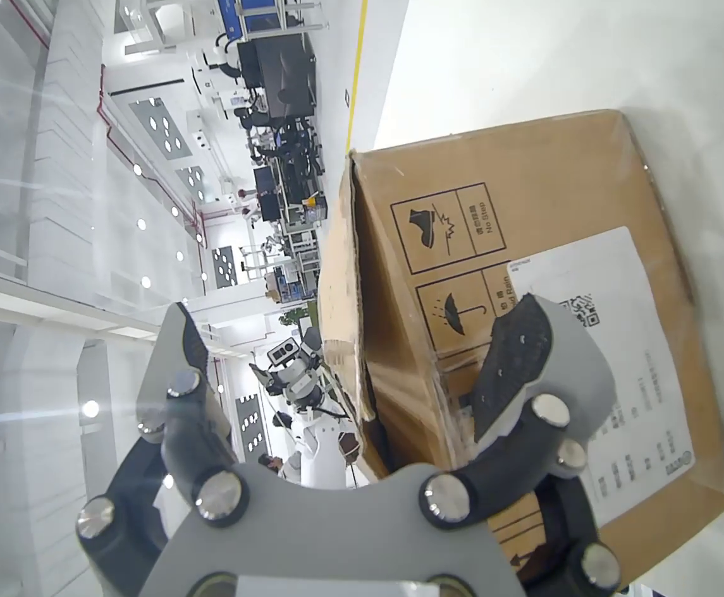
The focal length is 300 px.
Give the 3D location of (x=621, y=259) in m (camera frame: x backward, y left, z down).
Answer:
(-0.149, -0.128, -0.019)

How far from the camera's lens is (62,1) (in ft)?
10.956

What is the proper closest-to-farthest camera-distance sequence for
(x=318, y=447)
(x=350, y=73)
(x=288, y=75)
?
(x=318, y=447), (x=350, y=73), (x=288, y=75)

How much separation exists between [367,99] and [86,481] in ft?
18.261

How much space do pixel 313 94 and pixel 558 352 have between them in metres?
4.899

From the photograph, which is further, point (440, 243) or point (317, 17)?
point (317, 17)

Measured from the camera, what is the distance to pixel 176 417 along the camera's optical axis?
73 mm

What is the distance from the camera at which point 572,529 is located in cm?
6.5

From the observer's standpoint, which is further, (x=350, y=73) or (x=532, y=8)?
(x=350, y=73)

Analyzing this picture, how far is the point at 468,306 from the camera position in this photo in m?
0.135

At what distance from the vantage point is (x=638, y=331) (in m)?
0.149

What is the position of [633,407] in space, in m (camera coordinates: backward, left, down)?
(-0.147, -0.133, 0.054)

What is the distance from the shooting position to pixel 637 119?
159 millimetres

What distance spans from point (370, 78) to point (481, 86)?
2.362 metres

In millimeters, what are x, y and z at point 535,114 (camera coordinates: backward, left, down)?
(-220, -128, -136)

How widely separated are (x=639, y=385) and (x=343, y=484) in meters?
0.553

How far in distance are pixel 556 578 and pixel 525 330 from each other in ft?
0.182

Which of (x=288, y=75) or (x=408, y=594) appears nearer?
(x=408, y=594)

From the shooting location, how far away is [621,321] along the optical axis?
14.6 centimetres

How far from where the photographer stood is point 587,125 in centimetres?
15.3

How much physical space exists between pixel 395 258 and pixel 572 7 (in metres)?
0.199

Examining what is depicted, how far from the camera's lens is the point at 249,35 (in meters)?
2.636

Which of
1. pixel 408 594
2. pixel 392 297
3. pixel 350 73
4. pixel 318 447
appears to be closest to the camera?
pixel 408 594
